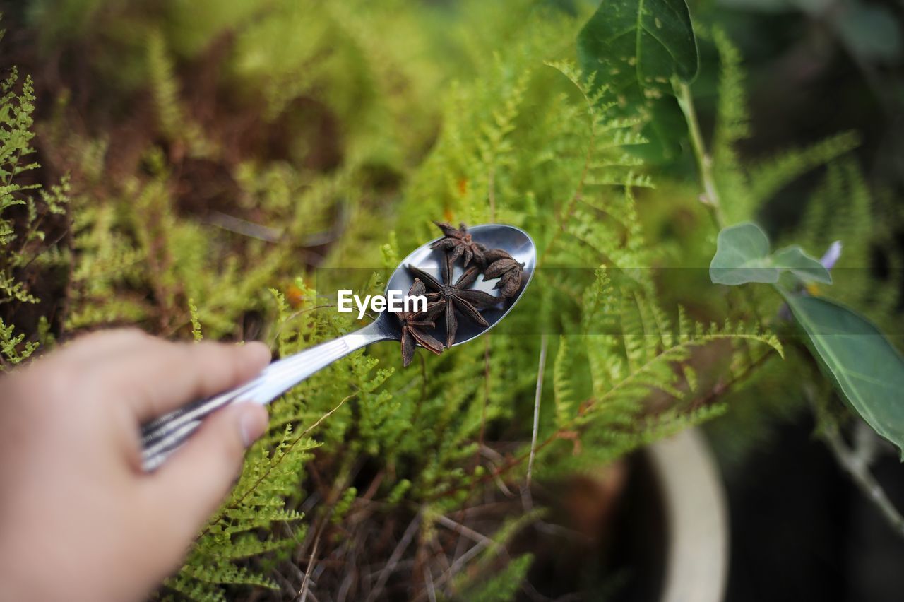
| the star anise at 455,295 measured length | 30 mm |
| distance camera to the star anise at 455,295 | 205 mm |
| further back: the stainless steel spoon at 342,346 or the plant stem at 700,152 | The plant stem |
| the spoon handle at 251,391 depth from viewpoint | 165 mm |
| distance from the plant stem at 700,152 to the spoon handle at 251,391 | 185 mm |
